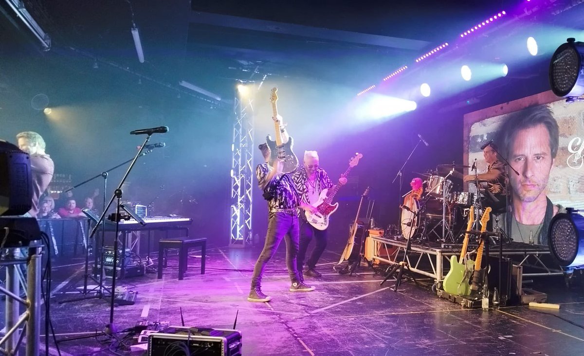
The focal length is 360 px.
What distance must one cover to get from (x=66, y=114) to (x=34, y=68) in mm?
2465

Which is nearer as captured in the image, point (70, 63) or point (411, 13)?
point (411, 13)

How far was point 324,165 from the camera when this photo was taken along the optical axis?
11938 mm

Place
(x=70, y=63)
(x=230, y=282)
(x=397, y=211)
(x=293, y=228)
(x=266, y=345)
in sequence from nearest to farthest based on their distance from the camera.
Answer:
1. (x=266, y=345)
2. (x=293, y=228)
3. (x=230, y=282)
4. (x=70, y=63)
5. (x=397, y=211)

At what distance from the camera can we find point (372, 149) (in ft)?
38.0

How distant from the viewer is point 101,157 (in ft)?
38.4

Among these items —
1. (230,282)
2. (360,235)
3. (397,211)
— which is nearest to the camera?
(230,282)

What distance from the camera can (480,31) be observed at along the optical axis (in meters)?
6.25

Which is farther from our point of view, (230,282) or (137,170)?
(137,170)

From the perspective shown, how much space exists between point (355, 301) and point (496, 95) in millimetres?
6506

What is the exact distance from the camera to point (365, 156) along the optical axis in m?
11.6

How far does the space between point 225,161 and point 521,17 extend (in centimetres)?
954

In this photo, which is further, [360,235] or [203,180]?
[203,180]

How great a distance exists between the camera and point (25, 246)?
216 cm

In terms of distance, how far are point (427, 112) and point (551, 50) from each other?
179 inches

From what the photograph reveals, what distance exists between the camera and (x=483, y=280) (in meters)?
4.91

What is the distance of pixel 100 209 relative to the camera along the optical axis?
34.7ft

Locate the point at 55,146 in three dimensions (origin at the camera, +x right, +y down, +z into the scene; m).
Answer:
(-7.19, -0.97, 11.05)

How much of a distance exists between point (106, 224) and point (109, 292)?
1.07 metres

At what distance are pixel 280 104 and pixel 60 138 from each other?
6.86m

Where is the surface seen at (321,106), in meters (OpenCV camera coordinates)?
(0.97, -2.37, 12.00)

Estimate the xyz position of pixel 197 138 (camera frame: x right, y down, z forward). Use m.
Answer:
(-3.35, -1.41, 12.88)

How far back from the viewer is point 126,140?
473 inches
